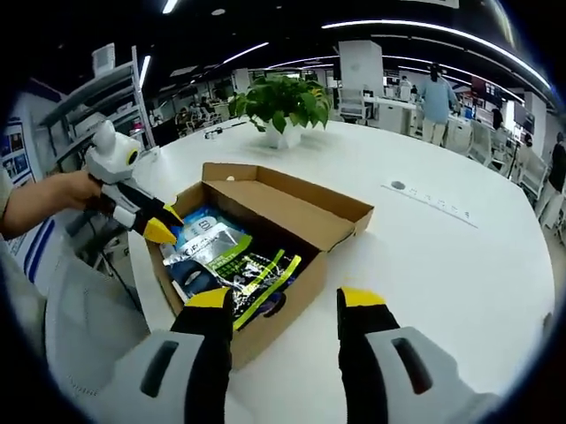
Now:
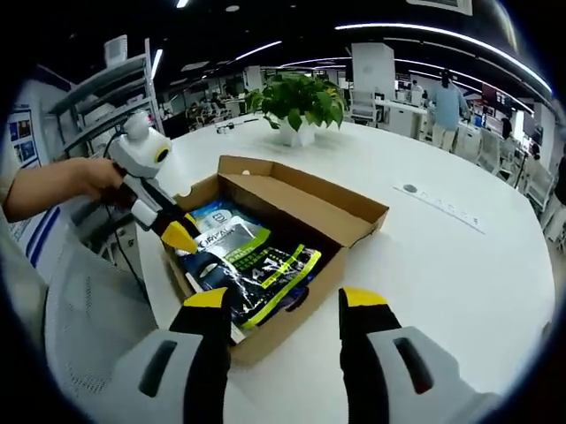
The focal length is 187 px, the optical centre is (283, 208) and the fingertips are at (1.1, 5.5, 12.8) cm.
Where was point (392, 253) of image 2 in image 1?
[378, 253]
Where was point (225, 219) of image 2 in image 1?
[210, 226]
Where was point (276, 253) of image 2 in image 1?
[257, 258]
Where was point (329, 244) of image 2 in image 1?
[308, 248]
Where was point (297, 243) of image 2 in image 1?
[278, 248]
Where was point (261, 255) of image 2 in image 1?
[242, 261]
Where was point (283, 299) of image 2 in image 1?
[262, 304]
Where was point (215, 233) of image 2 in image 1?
[200, 241]
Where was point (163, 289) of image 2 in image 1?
[154, 296]
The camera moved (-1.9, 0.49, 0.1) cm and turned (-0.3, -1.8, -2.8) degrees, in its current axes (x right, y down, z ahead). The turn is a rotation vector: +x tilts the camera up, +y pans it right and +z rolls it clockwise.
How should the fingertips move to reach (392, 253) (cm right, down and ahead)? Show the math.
Same point in image 1: (378, 253)
Lens distortion: too large to triangulate
Depth by eye ≈ 26.6 cm
Right of the camera ≈ 18.0 cm
Down from the camera ≈ 7.5 cm
From the fingertips = (right, down, depth) - fingertips = (18.0, 7.5, 26.6) - (1.1, 5.5, 12.8) = (16.9, 2.0, 13.8) cm
Between the fingers? no
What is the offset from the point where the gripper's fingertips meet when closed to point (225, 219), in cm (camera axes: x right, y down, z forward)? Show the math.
Same point in image 1: (210, 226)
Lens distortion: small
With the camera's turn undone = (210, 226) rotated by (0.3, 1.8, 2.8) degrees = (216, 221)
Parallax in x = 216 - 225 = -9 px, too small to triangulate
Depth by eye ≈ 32.2 cm
Right of the camera ≈ -10.5 cm
Down from the camera ≈ 1.9 cm
From the fingertips = (right, down, depth) - fingertips = (-10.5, 1.9, 32.2) - (1.1, 5.5, 12.8) = (-11.6, -3.6, 19.4) cm
Between the fingers? no
